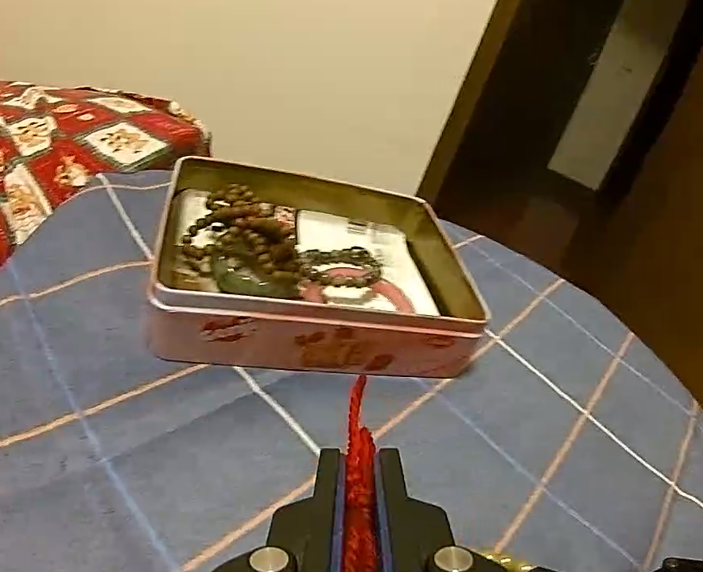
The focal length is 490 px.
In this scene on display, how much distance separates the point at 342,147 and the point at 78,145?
43.79 inches

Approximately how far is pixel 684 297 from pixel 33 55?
7.281ft

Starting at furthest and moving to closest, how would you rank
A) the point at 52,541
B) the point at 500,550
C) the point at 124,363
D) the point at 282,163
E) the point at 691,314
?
1. the point at 282,163
2. the point at 691,314
3. the point at 124,363
4. the point at 500,550
5. the point at 52,541

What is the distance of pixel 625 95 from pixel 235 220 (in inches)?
129.46

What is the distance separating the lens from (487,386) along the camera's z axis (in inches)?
12.33

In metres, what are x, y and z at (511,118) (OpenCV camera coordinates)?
(1.015, -1.087, 2.897)

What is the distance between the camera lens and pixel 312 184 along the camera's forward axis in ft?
1.21

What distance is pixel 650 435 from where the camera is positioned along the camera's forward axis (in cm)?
31.4

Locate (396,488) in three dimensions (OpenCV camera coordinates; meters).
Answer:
(0.009, 0.041, 0.093)

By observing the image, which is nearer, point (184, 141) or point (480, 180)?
point (184, 141)

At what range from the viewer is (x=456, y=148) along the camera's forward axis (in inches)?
57.23

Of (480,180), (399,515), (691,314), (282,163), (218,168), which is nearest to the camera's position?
(399,515)

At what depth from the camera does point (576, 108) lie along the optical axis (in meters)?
2.81

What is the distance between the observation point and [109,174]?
352 mm

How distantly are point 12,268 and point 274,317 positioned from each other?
0.17m

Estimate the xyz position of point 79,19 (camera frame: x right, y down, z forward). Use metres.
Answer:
(-0.844, -0.865, 1.204)

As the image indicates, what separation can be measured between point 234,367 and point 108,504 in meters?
0.11

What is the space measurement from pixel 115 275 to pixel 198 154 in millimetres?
352

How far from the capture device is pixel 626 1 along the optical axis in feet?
7.67

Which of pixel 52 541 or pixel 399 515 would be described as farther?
pixel 52 541

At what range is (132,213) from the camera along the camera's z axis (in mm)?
331

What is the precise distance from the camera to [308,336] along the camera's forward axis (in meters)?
0.26

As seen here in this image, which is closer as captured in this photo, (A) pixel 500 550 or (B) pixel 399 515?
(B) pixel 399 515
